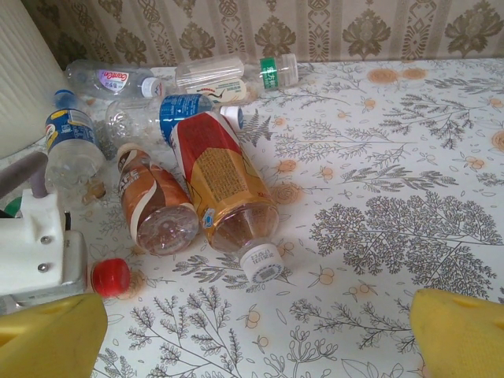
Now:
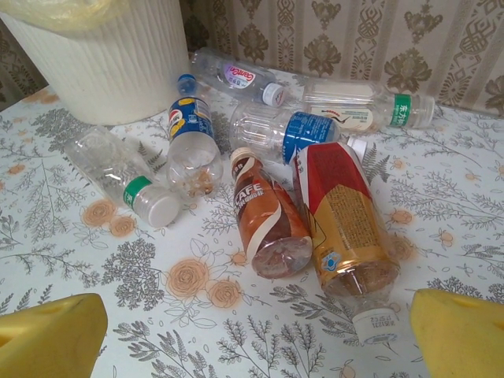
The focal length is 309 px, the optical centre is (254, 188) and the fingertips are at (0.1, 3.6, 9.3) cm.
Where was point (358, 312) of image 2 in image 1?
[241, 256]
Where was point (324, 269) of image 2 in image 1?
[205, 227]
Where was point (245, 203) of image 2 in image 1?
[124, 191]
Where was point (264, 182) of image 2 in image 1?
[142, 166]
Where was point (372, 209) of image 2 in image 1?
[241, 161]
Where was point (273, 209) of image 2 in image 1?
[148, 188]
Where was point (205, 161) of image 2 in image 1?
[85, 165]
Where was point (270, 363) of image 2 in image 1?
[180, 333]
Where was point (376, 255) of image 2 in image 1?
[245, 199]
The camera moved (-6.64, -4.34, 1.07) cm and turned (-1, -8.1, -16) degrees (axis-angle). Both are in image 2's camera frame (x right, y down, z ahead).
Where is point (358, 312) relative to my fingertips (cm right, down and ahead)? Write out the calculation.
In image 1: (241, 256)
Lens distortion: small
Without the rotation = (241, 256) rotated by (1, 8.1, 16) degrees = (267, 250)
Shift in x = 267 - 358 = -91 px
Pixels from centre = 267 - 254 = 13 px
Depth = (focal length * move right - pixels from centre * move ahead) / shift = (309 * (-6.64) - 13 * 1.07) / (-91) = (-2051.76 - 13.91) / (-91) = -2065.67 / (-91) = 22.7 cm
Right of the camera = (x - centre x) * depth / focal length = (358 - 254) * 22.7 / 309 = 7.6 cm
Down from the camera = (y - centre y) * depth / focal length = (312 - 188) * 22.7 / 309 = 9.1 cm
From the fingertips = (right, down, depth) - fingertips = (7.6, 9.1, 22.7) - (0.1, 3.6, 9.3) = (7.5, 5.5, 13.4) cm
Between the fingers? no
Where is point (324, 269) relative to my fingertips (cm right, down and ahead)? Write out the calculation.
In image 1: (205, 227)
Lens distortion: small
Without the rotation = (205, 227) rotated by (1, 8.1, 16) degrees = (241, 212)
Shift in x = 241 - 324 = -83 px
Pixels from centre = 241 - 254 = -13 px
Depth = (focal length * move right - pixels from centre * move ahead) / shift = (309 * (-6.64) - (-13) * 1.07) / (-83) = (-2051.76 - (-13.91)) / (-83) = -2037.85 / (-83) = 24.6 cm
Right of the camera = (x - centre x) * depth / focal length = (324 - 254) * 24.6 / 309 = 5.6 cm
Down from the camera = (y - centre y) * depth / focal length = (269 - 188) * 24.6 / 309 = 6.4 cm
From the fingertips = (right, down, depth) - fingertips = (5.6, 6.4, 24.6) - (0.1, 3.6, 9.3) = (5.5, 2.8, 15.3) cm
Between the fingers? no
